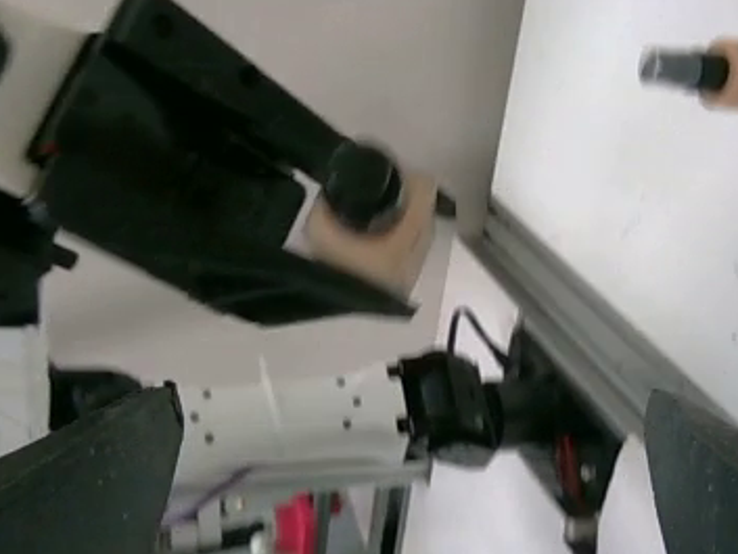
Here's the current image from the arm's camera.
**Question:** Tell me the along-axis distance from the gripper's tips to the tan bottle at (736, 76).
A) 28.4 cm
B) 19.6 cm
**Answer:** A

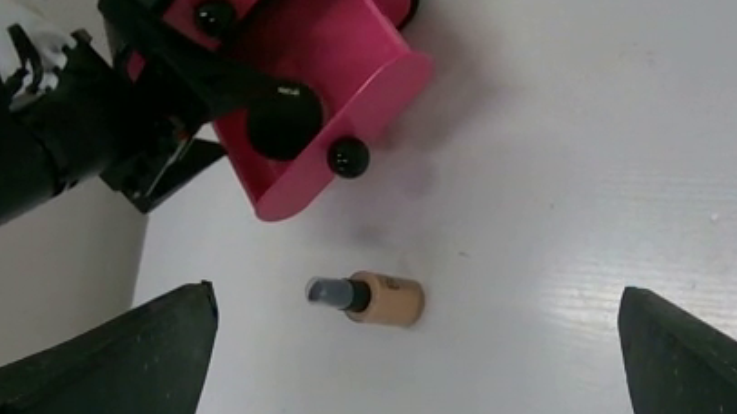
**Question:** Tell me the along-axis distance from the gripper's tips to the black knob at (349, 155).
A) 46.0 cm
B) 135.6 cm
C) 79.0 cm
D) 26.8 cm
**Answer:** D

